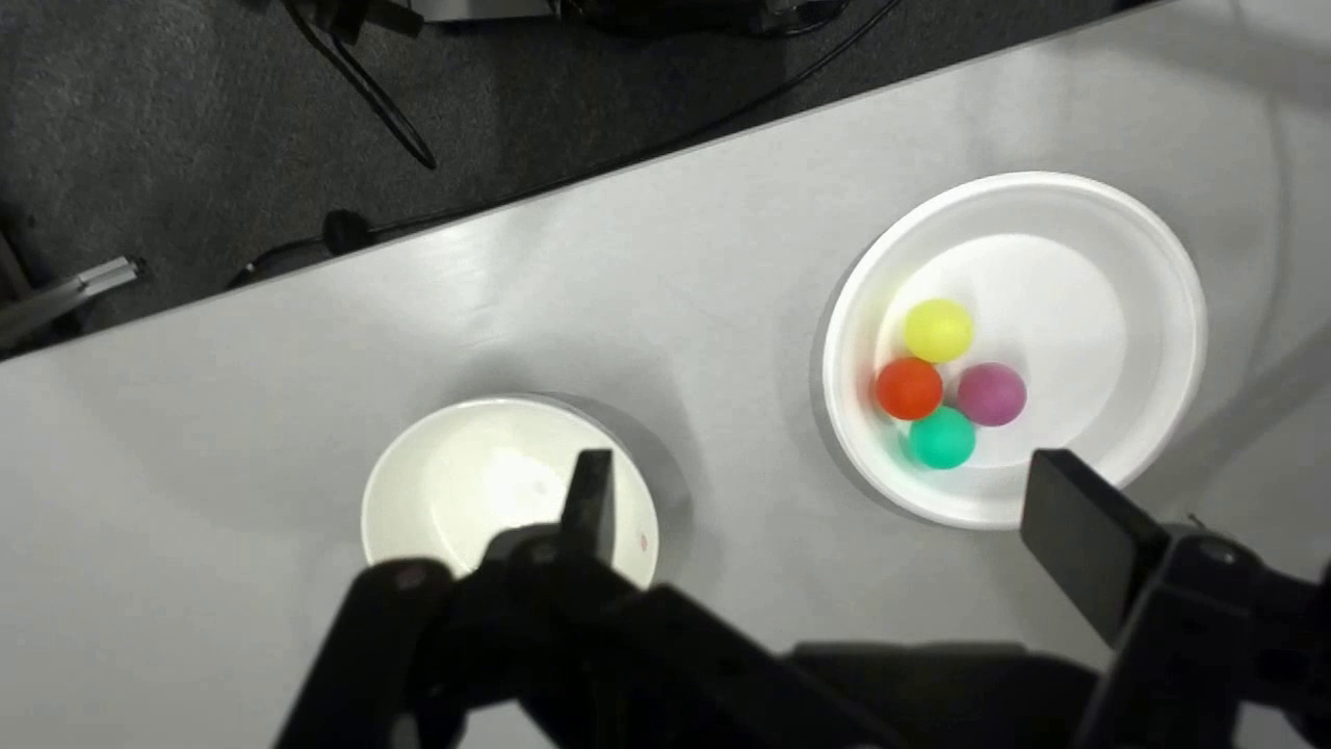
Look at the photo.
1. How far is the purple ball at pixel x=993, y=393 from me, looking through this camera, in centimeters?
Close to 44.8 cm.
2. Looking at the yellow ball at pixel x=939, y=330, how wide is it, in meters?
Close to 0.040 m.
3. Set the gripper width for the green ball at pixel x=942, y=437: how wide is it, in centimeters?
Looks like 4.0 cm.
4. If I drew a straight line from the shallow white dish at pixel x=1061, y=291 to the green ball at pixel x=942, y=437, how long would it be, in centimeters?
Roughly 12.0 cm in a straight line.
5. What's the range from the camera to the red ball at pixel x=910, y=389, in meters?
The camera is 0.452 m from the red ball at pixel x=910, y=389.
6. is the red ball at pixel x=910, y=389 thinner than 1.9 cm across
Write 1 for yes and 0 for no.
0
